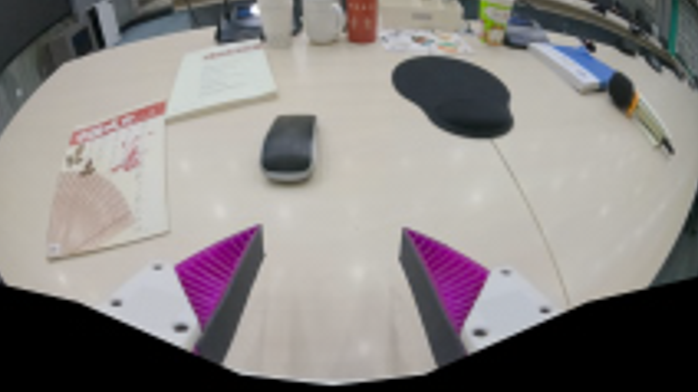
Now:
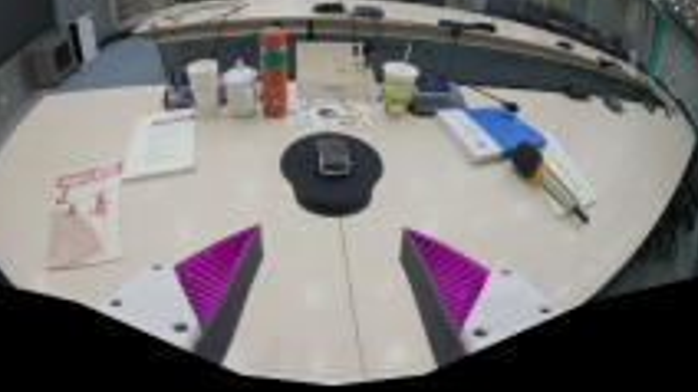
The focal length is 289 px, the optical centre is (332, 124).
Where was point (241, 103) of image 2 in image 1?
[323, 27]
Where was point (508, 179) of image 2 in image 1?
[609, 109]
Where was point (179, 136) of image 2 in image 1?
[246, 64]
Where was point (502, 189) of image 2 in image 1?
[610, 117]
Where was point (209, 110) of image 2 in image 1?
[280, 36]
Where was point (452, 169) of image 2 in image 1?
[567, 95]
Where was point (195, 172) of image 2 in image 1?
[277, 99]
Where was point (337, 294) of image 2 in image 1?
[525, 232]
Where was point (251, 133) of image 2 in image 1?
[341, 58]
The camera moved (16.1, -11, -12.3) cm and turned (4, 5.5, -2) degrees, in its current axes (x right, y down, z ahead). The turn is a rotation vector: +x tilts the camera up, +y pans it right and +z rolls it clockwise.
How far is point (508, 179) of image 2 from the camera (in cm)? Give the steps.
Match in image 1: (609, 109)
Lens distortion: too large to triangulate
Estimated depth ≈ 57.2 cm
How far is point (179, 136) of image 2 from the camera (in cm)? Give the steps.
Match in image 1: (246, 64)
Lens distortion: too large to triangulate
Estimated depth ≈ 62.1 cm
